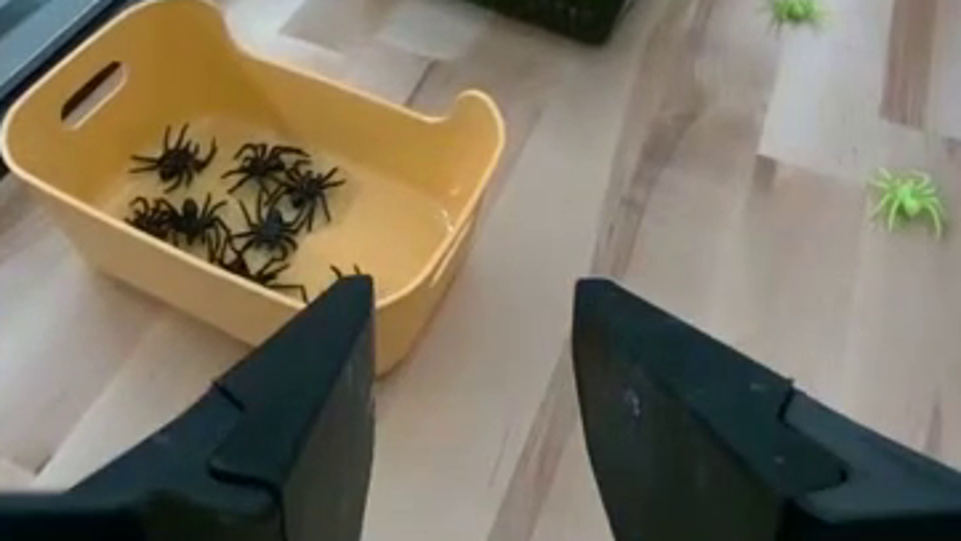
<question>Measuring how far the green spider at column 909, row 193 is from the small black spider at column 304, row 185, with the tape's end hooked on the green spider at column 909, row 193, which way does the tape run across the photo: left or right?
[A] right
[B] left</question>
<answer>B</answer>
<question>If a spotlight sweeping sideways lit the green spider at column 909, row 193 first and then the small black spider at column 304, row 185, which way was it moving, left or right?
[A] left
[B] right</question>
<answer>A</answer>
